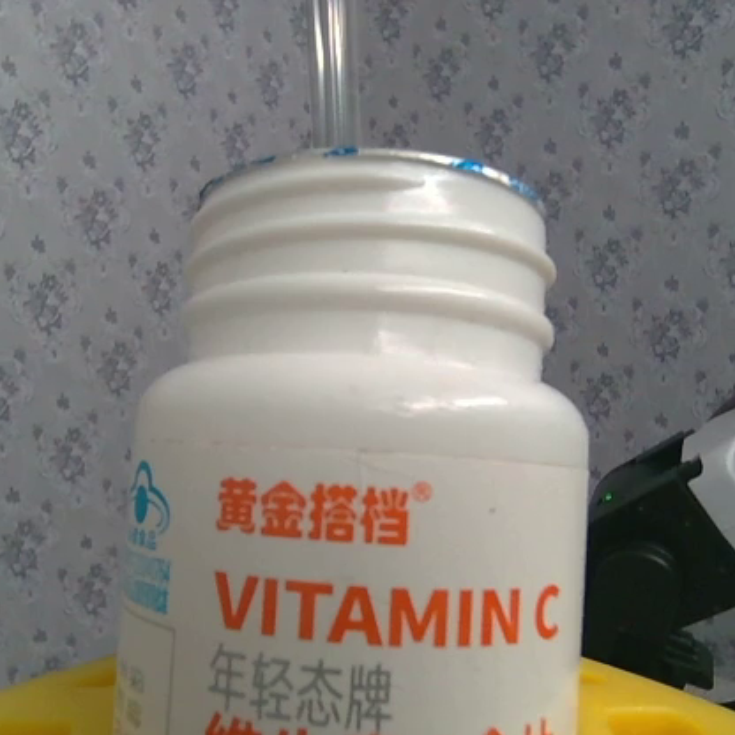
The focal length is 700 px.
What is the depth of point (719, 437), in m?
0.28
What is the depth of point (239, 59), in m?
0.69
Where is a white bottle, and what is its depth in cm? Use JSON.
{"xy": [348, 649], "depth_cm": 5.0}
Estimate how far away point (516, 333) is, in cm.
6.2
